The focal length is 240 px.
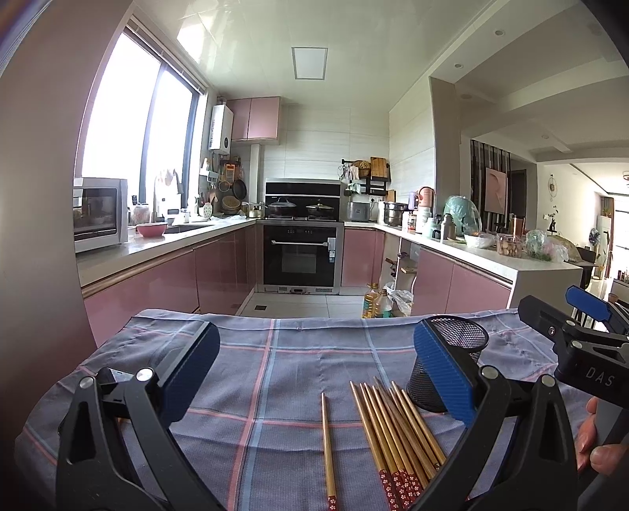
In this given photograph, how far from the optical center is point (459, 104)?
206.1 centimetres

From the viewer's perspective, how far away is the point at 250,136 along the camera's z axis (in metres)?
2.53

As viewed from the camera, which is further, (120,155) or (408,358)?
(120,155)

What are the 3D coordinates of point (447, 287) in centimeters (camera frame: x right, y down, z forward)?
(64.8, 16.6, 106.9)

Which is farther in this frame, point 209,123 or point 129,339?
point 209,123

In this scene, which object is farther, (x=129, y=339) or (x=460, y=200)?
(x=460, y=200)

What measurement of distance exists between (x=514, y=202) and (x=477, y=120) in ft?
5.70

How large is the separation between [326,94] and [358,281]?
7.203 ft

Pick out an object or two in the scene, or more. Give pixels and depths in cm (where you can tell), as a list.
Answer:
- black mesh cup (424, 385)
- blue plaid cloth (283, 374): 30.4 cm

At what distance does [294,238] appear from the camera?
248.4cm

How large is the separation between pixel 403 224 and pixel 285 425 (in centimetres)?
208.1

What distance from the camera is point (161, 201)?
4.692 ft

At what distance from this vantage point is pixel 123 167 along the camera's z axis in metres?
1.16

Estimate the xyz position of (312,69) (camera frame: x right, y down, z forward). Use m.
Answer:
(-0.042, -1.760, 1.814)

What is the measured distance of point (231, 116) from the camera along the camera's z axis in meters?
2.39

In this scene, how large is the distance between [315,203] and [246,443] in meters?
2.67

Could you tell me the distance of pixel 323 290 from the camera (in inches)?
102.57

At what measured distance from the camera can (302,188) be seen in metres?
2.80
